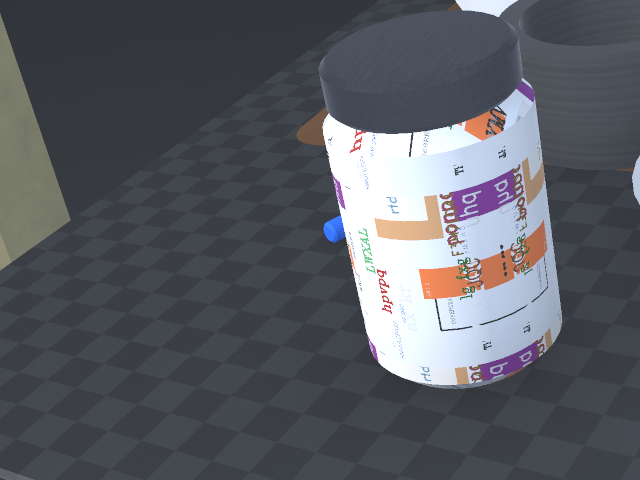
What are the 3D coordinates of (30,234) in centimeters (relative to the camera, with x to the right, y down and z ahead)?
(-40.5, -0.8, 167.6)

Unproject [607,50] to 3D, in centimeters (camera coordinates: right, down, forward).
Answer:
(10.7, -7.1, 44.7)

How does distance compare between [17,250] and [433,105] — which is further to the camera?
[17,250]

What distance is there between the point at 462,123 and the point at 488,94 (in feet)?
0.03

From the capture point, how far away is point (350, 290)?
0.43 meters

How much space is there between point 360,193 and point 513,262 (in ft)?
0.16

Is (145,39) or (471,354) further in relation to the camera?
(145,39)

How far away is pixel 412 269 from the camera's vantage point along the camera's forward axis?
340 millimetres

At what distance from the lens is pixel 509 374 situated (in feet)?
1.18

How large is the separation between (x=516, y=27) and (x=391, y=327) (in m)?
0.18

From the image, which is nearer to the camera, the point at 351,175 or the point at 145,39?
the point at 351,175

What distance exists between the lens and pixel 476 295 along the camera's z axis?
1.122ft

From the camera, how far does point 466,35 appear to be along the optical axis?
1.103 feet

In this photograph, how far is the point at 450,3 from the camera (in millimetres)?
679

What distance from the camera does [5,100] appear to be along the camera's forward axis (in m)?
1.61

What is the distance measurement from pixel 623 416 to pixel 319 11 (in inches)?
95.40

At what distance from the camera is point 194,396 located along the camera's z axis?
0.39 m

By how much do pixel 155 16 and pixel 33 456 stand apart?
2.63 m

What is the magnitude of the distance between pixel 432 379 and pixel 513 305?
0.03 metres

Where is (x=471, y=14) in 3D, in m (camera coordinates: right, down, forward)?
(0.044, -0.066, 0.350)

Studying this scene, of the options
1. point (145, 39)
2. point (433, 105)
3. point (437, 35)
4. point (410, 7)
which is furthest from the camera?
point (145, 39)

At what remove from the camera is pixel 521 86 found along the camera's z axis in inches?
13.37

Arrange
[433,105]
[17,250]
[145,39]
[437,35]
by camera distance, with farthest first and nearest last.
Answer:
[145,39] > [17,250] > [437,35] > [433,105]
